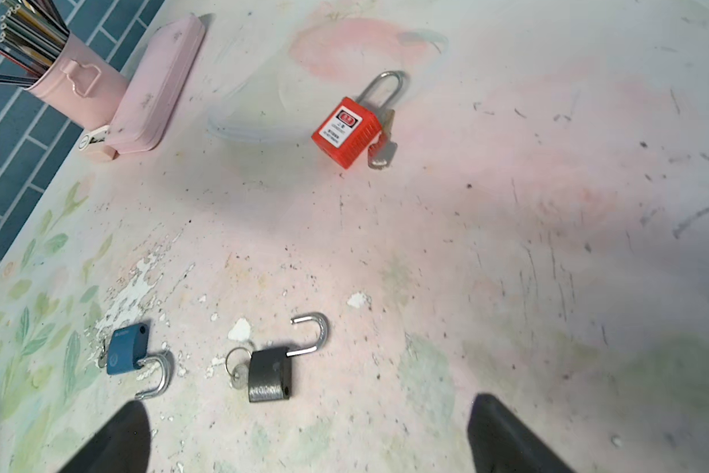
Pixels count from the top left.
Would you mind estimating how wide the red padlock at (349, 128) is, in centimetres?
Close to 4 cm.
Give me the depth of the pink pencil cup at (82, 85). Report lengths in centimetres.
51 cm from the camera.
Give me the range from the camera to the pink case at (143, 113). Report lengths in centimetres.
Depth: 49 cm.
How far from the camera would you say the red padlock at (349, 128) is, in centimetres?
Looks like 31 cm.
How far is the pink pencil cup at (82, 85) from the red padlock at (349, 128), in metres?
I'd say 0.39 m.
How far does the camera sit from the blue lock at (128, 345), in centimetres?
Maybe 34 cm.
